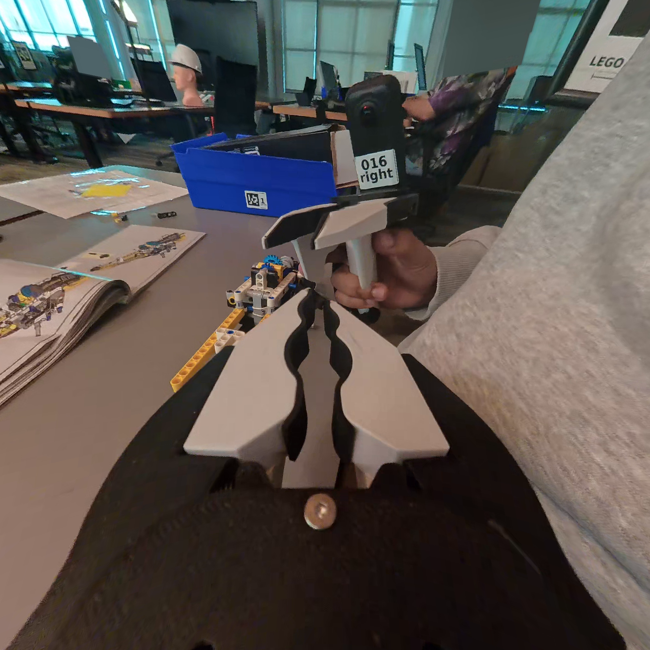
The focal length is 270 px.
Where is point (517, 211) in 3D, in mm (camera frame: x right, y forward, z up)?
(148, 209, 87)

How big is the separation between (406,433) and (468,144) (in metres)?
2.111

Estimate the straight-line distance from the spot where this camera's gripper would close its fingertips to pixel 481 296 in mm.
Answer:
115

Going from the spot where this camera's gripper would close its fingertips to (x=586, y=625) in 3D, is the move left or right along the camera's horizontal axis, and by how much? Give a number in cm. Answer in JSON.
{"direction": "right", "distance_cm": 3.9}

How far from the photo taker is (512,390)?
13.7 cm

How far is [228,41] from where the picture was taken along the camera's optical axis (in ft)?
14.886

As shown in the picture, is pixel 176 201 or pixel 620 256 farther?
pixel 176 201

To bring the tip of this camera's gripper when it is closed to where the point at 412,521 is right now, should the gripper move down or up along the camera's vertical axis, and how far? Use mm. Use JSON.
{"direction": "down", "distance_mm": 50}

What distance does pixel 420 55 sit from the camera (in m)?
2.301

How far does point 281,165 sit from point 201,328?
322 millimetres

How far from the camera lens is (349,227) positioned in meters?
0.154

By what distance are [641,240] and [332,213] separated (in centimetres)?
14.3

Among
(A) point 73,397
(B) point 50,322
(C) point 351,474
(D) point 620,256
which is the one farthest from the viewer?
(B) point 50,322

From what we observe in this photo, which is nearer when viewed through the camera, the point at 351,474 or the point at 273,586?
the point at 273,586

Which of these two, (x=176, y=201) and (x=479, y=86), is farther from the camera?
(x=479, y=86)

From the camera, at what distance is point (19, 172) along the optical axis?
2830 mm

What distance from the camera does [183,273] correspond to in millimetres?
353

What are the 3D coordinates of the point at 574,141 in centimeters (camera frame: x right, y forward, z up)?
(16.2, 17.7, 12.0)

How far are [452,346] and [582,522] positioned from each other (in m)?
0.099

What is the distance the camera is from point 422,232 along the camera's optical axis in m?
2.320

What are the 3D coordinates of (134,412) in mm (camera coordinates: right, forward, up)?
(-142, 203, -65)

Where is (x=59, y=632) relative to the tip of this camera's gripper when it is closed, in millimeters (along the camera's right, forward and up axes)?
(-39, -113, -59)

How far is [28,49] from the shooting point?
3891 millimetres

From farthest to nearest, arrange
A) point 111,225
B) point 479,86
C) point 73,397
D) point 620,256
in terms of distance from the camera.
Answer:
point 479,86
point 111,225
point 73,397
point 620,256

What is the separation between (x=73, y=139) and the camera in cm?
402.9

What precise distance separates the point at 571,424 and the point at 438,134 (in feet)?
6.320

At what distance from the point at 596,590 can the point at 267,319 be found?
6.25 inches
